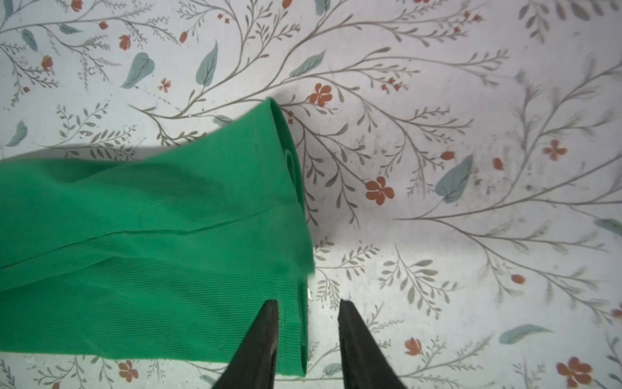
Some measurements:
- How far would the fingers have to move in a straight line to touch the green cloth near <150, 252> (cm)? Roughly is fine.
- I'd put it at 14 centimetres.
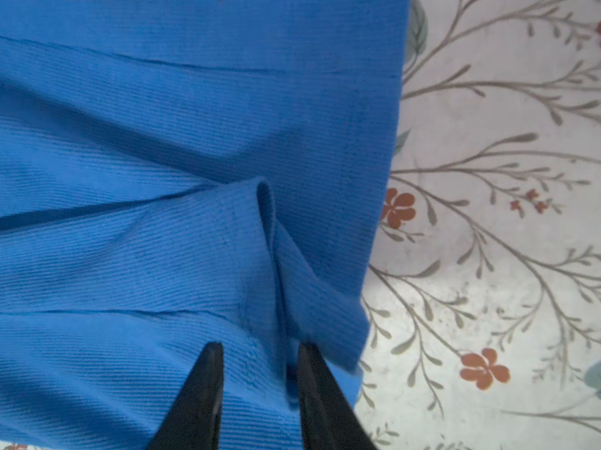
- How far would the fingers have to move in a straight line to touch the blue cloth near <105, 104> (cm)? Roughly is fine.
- I'd put it at 11 centimetres.
